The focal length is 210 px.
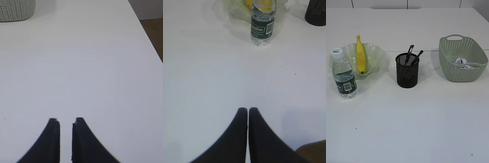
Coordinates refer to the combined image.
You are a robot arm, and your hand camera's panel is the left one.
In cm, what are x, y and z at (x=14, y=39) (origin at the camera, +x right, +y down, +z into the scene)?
(-15.2, -9.4, 46.6)

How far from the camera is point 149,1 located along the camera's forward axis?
1.504 meters

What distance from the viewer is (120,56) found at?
45.9 centimetres

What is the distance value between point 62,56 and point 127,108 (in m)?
0.171

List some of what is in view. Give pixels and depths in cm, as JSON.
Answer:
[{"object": "basket", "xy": [1, 4], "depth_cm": 44.9}]

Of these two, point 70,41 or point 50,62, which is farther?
point 70,41

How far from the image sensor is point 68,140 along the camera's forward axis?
339 mm

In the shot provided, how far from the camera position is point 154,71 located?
440mm

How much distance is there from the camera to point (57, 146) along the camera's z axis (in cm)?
9.7

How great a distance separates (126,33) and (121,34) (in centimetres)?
1.2

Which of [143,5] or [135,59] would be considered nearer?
[135,59]

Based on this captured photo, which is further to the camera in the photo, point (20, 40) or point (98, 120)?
point (20, 40)

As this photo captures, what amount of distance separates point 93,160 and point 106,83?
0.341 metres

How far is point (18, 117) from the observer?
35.6 centimetres

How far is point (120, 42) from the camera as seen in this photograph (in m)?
0.486

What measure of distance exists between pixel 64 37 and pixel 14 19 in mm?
130

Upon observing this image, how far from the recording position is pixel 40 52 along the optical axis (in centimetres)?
44.9

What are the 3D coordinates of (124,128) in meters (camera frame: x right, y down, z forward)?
(0.072, 0.078, 0.360)
